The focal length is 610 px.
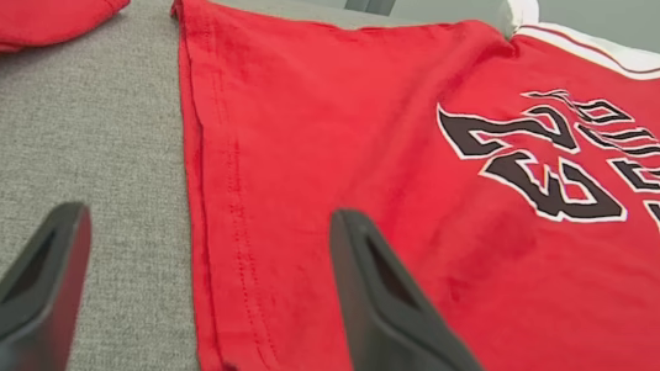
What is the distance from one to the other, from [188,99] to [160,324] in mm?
129

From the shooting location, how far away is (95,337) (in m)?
0.178

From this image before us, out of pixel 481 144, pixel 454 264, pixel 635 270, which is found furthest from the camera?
pixel 481 144

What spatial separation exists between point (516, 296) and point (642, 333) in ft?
0.159

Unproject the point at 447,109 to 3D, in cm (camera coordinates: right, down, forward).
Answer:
(5.9, -4.0, 34.2)

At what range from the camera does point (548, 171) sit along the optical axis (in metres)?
0.311

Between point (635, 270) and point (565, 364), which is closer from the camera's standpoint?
point (565, 364)

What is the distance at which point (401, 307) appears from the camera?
0.293 feet

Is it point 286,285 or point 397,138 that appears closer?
point 286,285

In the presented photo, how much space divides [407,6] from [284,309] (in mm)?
647

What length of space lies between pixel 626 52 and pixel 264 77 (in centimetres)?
30.3

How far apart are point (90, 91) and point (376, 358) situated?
22.6 cm

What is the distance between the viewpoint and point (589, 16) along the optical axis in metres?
0.840

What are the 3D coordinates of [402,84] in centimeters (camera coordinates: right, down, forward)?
(3.7, -5.5, 34.8)

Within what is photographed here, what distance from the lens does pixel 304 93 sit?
1.014 ft

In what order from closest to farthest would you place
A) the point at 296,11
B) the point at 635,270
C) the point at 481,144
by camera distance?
the point at 635,270
the point at 481,144
the point at 296,11

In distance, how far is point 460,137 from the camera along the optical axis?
32.1cm

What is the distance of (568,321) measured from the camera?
24.7 cm

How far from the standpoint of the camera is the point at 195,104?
0.903 ft

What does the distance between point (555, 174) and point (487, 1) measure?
1.786 feet

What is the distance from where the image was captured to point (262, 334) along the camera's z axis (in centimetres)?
19.5

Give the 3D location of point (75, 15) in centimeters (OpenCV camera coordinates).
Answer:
(-13.3, -9.1, 30.1)

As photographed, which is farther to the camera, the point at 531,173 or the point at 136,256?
the point at 531,173
